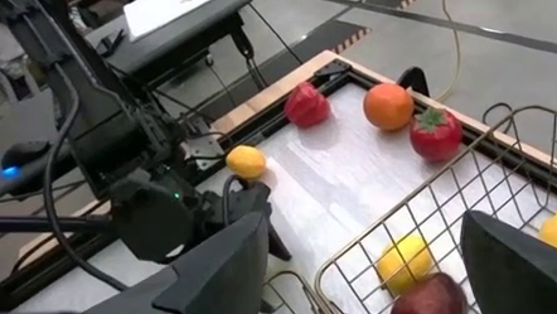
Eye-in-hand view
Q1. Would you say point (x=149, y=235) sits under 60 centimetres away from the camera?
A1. Yes.

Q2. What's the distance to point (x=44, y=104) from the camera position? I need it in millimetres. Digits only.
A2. 1366

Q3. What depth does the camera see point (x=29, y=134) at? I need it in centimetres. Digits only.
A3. 120.2

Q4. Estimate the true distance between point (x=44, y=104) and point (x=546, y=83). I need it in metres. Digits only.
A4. 2.128

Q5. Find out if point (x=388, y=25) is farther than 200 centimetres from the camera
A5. Yes.

